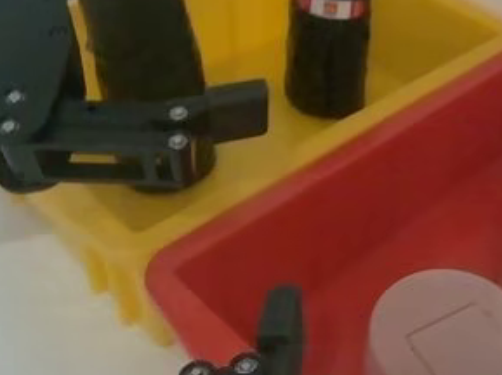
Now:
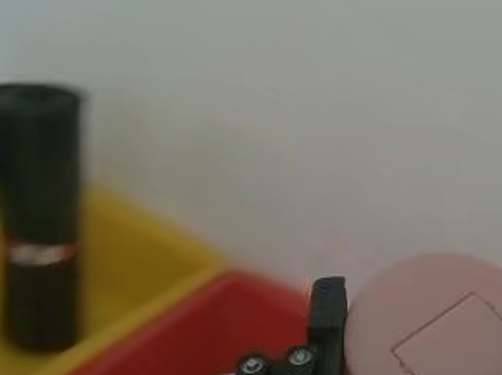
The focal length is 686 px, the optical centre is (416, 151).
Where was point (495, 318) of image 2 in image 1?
moved
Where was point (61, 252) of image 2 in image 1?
[355, 7]
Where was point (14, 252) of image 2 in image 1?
[307, 5]
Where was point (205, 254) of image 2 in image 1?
[497, 22]
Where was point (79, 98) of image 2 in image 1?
out of view
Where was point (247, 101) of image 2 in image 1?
out of view
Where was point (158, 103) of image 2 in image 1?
out of view
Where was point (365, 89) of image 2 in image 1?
out of view
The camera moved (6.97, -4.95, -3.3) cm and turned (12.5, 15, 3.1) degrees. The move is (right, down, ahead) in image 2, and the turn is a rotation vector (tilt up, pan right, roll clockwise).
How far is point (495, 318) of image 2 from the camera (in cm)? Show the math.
Same point in image 1: it moved, so can't triangulate
Depth ≈ 15.8 cm
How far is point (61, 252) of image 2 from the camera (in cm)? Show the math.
Same point in image 1: (355, 7)
Lens distortion: small
Corrected for the turn = (355, 7) rotated by (-12.5, -15, -3.1) degrees = (164, 164)
Shift in x = 164 − 61 = 103 px
Pixels from centre = 164 − 416 = -252 px
Depth = (focal length × move right − pixels from centre × move ahead) / shift = (686 × 6.97 − (-252) × (-3.3)) / 103 = (4781.42 − 831.6) / 103 = 3949.82 / 103 = 38.3 cm
